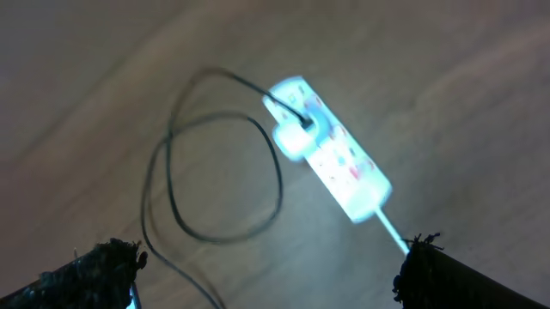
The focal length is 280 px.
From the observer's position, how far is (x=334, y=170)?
0.353m

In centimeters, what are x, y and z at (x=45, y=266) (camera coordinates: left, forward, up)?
(41.4, 50.3, -20.6)

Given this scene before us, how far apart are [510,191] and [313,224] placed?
232mm

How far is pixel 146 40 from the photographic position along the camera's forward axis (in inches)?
20.18

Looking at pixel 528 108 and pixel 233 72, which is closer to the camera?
pixel 528 108

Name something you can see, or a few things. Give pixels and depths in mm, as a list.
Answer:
- strip (337, 160): 354 mm

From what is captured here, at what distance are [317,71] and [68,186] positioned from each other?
1.622 feet

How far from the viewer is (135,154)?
1.579ft

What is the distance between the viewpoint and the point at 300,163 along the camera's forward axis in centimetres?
39.4

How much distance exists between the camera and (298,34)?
425 millimetres

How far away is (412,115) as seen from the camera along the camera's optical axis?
14.19 inches

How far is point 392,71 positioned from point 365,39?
61mm

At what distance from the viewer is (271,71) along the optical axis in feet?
1.408

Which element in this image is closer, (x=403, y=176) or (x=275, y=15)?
(x=403, y=176)

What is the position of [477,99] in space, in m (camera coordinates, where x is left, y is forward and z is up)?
(-0.253, 0.341, 0.067)

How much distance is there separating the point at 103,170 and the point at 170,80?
0.663 ft

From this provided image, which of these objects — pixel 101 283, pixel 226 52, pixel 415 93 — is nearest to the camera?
pixel 101 283

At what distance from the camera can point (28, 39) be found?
61.2 cm
